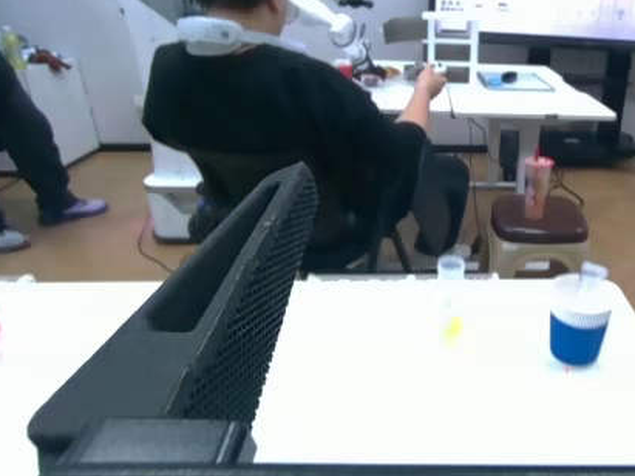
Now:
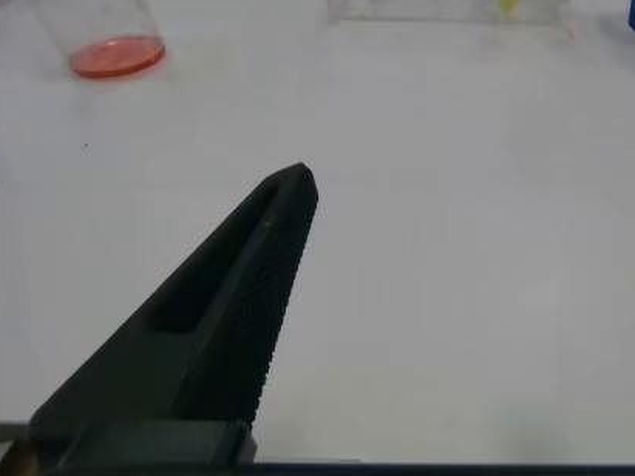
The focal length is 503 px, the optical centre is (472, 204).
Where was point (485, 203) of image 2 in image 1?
out of view
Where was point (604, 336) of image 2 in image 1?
out of view
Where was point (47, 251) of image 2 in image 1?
out of view
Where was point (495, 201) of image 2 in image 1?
out of view
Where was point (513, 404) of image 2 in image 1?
out of view
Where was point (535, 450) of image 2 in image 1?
out of view
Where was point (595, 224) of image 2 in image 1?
out of view
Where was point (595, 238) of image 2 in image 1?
out of view
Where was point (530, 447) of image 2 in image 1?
out of view
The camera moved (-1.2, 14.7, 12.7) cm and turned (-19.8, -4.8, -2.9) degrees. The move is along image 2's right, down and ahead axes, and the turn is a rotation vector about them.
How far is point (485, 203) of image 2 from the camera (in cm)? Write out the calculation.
In image 1: out of view, so can't triangulate
Depth by eye: about 31.9 cm
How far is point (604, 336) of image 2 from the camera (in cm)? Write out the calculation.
In image 1: out of view, so can't triangulate
Depth by eye: about 25.3 cm
